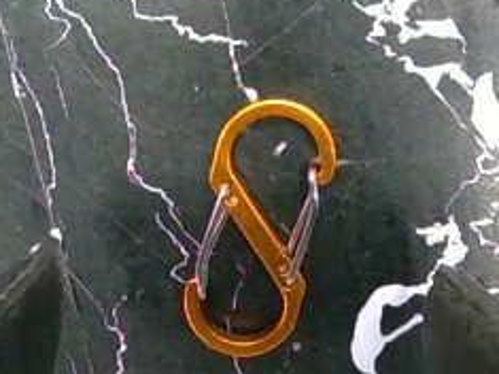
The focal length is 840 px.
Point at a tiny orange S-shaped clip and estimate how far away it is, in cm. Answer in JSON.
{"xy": [236, 205], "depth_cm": 15.8}
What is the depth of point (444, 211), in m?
0.16
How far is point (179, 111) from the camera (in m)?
0.16
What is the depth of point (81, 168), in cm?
16.1
